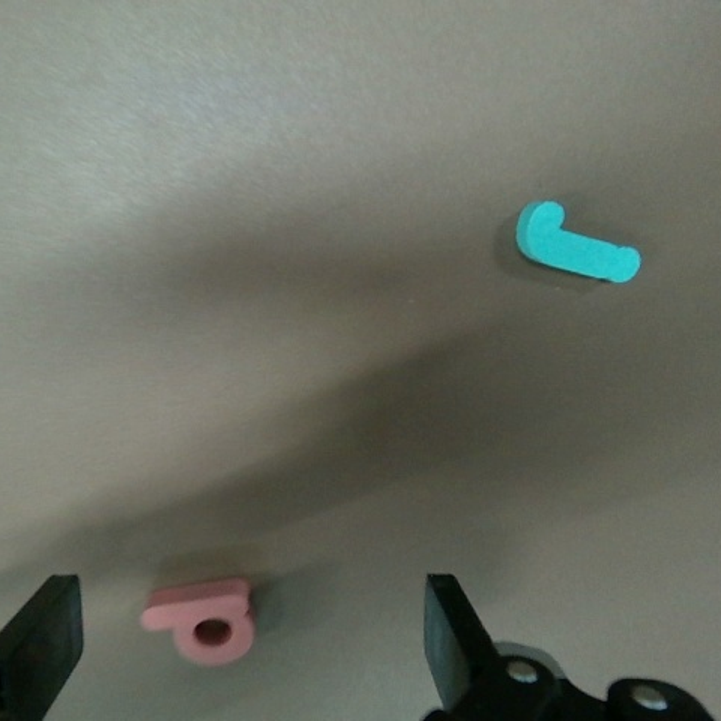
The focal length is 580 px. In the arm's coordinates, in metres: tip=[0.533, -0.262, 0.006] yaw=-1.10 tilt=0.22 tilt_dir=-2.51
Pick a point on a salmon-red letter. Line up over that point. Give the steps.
Salmon-red letter: at (206, 619)
Where the gripper would land: (255, 559)
Offset right in the image ≈ -0.017 m
Offset up in the image ≈ -0.020 m
Image right, in the arm's axes = (cos(yaw), sin(yaw)) = (cos(-1.10), sin(-1.10)) = (0.454, -0.891)
Image up, in the arm's axes = (-sin(yaw), cos(yaw)) = (0.891, 0.454)
Move = offset right · image right + offset up · image up = -0.017 · (0.454, -0.891) + (-0.020) · (0.891, 0.454) = (-0.026, 0.006) m
Goal = tip + move = (0.533, -0.262) + (-0.026, 0.006) = (0.507, -0.256) m
Distance to move = √((-0.026)² + 0.006²) = 0.027 m
Lined up already (within 0.02 m)? 0.027 ≥ 0.02, so no
